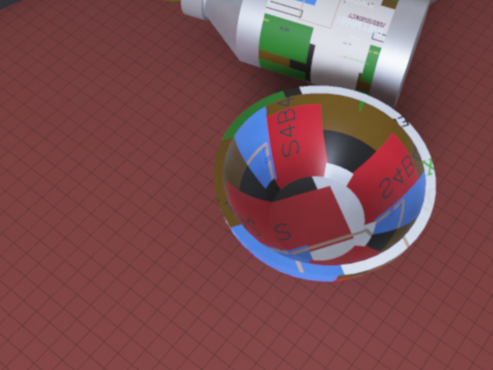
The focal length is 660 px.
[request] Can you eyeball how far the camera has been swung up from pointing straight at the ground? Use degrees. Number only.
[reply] 31
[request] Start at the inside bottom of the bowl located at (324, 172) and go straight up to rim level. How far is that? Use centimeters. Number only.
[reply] 4.4
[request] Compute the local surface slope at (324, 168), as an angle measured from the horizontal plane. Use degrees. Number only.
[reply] 50
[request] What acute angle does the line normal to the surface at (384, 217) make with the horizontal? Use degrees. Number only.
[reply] 36
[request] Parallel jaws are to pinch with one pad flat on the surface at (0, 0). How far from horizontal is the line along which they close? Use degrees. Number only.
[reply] 0
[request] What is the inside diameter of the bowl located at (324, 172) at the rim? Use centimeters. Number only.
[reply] 9.5
